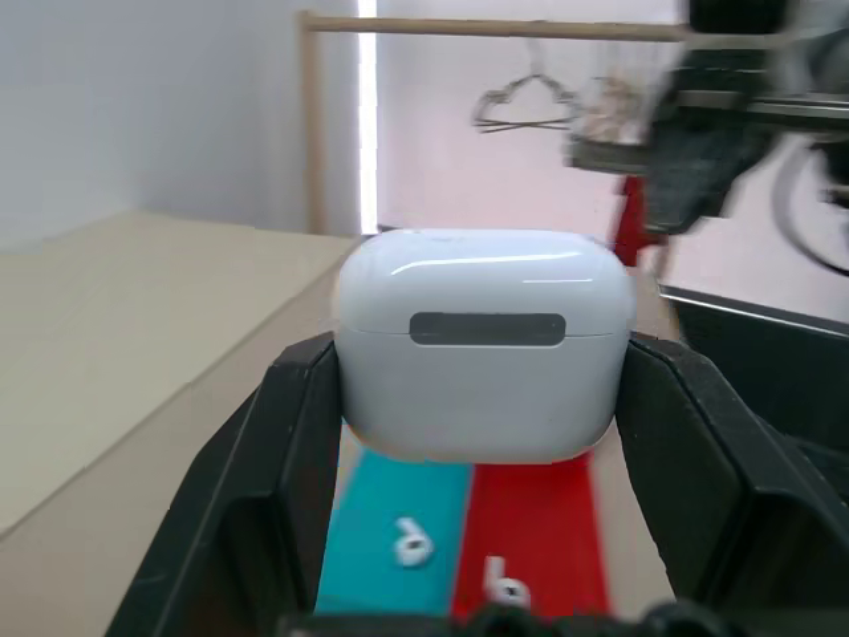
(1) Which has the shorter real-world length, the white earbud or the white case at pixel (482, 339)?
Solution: the white earbud
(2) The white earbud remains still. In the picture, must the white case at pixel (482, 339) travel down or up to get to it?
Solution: down
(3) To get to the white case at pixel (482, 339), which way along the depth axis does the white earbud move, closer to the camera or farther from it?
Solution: closer
